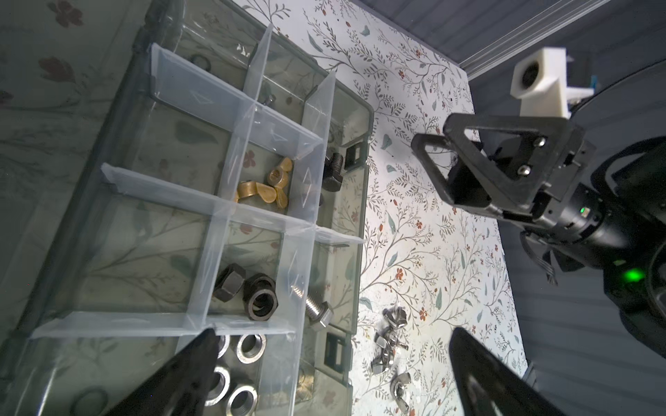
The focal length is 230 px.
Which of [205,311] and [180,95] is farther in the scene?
[180,95]

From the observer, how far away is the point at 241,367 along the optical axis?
189 millimetres

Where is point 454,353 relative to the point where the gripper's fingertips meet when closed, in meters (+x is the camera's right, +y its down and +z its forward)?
(0.048, 0.002, -0.003)

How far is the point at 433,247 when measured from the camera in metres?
0.392

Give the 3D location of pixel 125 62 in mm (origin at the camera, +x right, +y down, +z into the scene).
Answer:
(-156, -103, 175)

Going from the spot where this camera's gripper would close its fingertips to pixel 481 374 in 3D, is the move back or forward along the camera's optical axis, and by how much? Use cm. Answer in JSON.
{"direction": "back", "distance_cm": 1.9}

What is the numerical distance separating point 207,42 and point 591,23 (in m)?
0.713

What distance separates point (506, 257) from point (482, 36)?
50.6 cm

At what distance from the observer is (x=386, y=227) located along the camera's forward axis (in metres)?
0.330

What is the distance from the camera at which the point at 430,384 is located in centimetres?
33.5

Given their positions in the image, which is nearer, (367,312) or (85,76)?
(85,76)

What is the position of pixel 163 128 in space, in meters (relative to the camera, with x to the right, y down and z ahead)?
(-0.133, -0.058, 0.183)

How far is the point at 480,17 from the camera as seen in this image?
0.483m

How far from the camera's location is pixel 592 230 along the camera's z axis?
196 mm

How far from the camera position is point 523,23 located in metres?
0.524

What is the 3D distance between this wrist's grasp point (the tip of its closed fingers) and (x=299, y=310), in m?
0.080

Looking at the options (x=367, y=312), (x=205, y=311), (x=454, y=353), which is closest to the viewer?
(x=454, y=353)

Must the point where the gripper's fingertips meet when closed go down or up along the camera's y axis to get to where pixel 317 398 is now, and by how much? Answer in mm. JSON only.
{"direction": "down", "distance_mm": 122}

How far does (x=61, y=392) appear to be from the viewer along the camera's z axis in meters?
0.134

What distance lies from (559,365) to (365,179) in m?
0.689

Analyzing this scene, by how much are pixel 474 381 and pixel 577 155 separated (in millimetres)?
182

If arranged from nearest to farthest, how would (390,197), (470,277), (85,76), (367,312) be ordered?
(85,76)
(367,312)
(390,197)
(470,277)

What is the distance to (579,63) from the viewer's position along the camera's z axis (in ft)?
0.626

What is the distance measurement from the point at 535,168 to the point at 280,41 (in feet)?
0.737

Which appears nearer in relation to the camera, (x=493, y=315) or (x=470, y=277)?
(x=470, y=277)

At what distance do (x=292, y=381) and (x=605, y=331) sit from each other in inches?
27.15

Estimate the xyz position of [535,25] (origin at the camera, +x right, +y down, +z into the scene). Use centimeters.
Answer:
(44.8, -37.9, 51.9)
